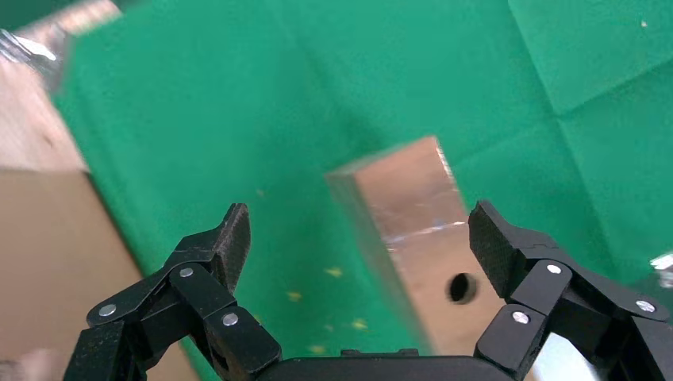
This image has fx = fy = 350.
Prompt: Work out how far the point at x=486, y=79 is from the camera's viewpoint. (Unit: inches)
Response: 17.0

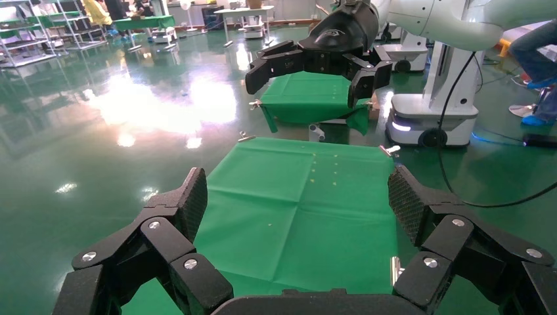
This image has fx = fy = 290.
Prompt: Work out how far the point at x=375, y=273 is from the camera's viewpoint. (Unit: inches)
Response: 25.7

